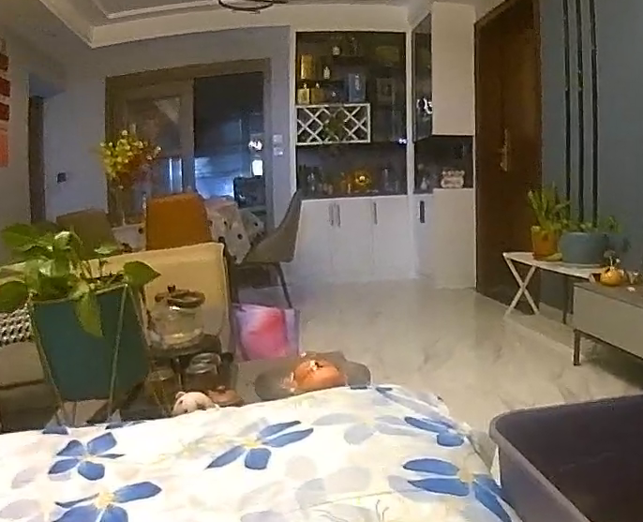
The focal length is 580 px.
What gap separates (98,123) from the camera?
4.86 meters

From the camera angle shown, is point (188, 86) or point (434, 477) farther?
point (188, 86)

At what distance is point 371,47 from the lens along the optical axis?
4955 mm

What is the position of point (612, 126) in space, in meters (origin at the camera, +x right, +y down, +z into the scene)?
(1.390, -0.743, 2.609)

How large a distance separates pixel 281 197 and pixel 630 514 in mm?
4731

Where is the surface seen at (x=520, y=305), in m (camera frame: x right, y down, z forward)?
(1.285, 0.274, 3.608)

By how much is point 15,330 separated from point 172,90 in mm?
3472

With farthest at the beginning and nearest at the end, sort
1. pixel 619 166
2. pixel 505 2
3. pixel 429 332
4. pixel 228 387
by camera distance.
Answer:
pixel 505 2 > pixel 429 332 > pixel 619 166 > pixel 228 387

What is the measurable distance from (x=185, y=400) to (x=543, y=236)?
7.660ft

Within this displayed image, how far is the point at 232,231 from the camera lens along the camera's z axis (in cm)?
359.1

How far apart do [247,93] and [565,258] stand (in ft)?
11.02

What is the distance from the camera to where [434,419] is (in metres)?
0.56

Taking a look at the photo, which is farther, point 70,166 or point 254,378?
point 70,166

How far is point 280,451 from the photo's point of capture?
1.537ft

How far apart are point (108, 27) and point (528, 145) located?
3614 millimetres

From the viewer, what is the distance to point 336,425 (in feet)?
1.67

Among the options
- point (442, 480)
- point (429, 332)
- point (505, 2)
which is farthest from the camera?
point (505, 2)

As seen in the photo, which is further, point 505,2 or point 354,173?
point 354,173

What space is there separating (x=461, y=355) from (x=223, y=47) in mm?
3623

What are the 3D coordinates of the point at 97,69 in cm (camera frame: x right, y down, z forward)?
(-206.2, -178.6, 479.5)

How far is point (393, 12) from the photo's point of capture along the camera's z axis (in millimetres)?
4861

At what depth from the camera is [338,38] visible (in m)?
4.94

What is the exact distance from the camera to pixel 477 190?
450.6cm
